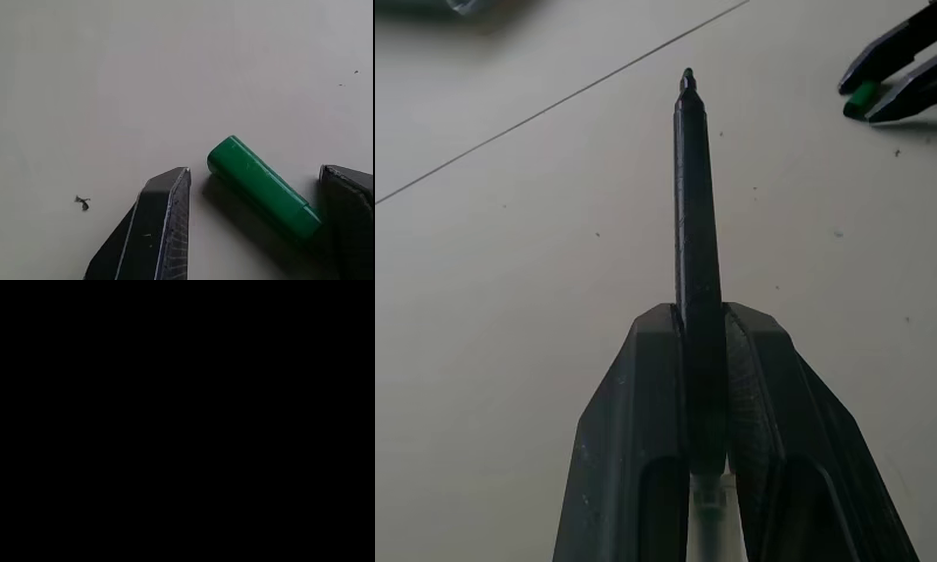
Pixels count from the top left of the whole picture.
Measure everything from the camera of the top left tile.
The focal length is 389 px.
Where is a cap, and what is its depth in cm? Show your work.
Position in the image: (262, 188)
Edge pixels: (216, 147), (313, 235)
Size in pixels = √((313 − 216)² + (235 − 147)²) = 131 px
Physical size ≈ 3.2 cm
Distance = focal length × physical size / size in pixels = 389 × 3.2 / 131 = 9.5 cm
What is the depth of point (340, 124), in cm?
11.1
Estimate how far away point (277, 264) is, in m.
0.096
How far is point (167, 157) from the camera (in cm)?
11.1
